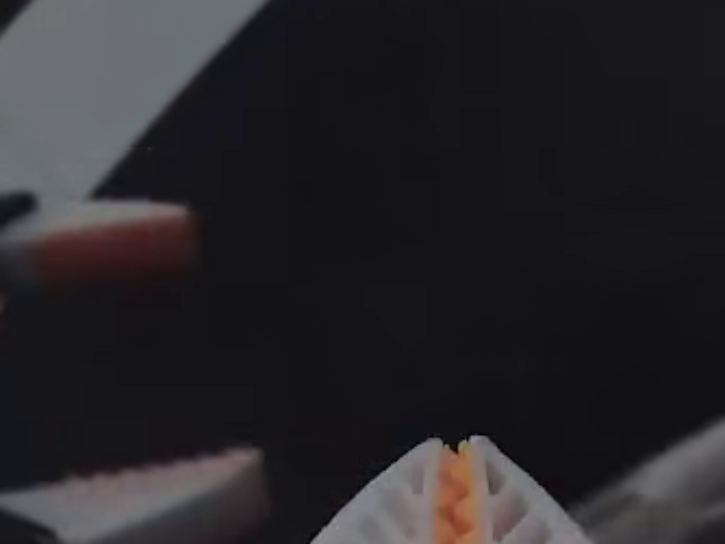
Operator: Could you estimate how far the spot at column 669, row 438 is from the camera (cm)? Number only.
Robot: 30.1
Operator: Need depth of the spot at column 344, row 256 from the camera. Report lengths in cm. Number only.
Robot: 40.7
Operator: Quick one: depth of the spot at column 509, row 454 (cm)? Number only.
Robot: 32.7
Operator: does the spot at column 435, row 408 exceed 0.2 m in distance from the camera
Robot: Yes.
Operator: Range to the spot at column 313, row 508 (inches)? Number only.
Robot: 13.9
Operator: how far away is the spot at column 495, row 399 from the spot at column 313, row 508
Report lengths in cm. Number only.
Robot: 6.4
